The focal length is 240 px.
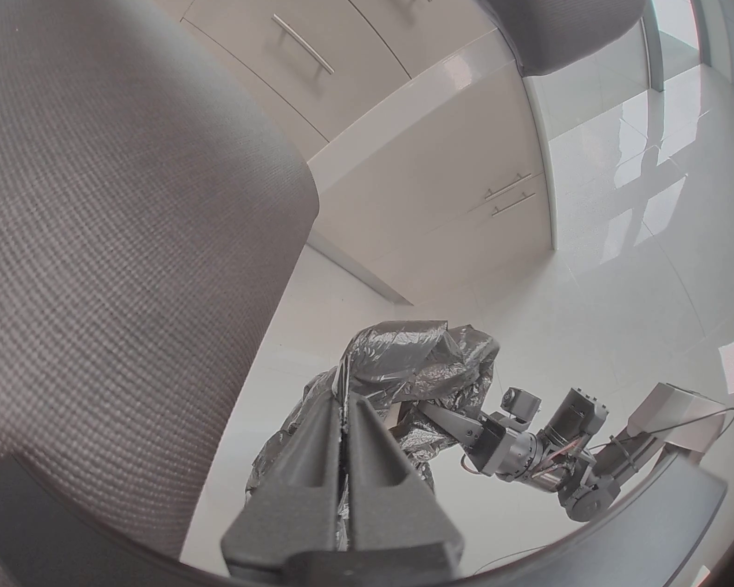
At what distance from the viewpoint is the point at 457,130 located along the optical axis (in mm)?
465

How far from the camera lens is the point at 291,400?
0.552m

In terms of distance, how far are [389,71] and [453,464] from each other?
3.894 ft

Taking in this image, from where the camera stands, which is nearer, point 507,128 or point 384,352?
point 384,352

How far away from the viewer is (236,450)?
1.272ft

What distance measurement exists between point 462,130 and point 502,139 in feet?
0.377

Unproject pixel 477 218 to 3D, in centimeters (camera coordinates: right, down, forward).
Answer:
(34.8, -22.6, 70.4)

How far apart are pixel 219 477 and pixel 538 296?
1116mm

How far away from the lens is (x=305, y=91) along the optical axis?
0.368 metres

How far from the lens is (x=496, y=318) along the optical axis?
92.9 cm

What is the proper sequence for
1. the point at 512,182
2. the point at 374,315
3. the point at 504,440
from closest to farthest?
1. the point at 504,440
2. the point at 512,182
3. the point at 374,315

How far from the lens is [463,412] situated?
252 mm

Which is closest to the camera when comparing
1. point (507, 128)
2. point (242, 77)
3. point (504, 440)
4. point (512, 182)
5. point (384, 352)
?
point (384, 352)

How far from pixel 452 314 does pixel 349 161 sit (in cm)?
99.8

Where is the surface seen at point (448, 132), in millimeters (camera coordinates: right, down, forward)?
(196, -359, 468)

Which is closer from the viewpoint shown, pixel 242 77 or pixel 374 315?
pixel 242 77

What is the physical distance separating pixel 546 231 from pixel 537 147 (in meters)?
0.383

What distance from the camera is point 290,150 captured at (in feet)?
0.438

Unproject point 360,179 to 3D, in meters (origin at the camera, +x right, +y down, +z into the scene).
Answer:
(-0.014, -0.284, 0.565)

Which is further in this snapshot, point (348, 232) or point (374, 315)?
point (374, 315)

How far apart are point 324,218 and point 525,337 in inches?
32.91

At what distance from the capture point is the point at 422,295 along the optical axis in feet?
3.526

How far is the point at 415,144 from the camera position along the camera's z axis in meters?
0.494
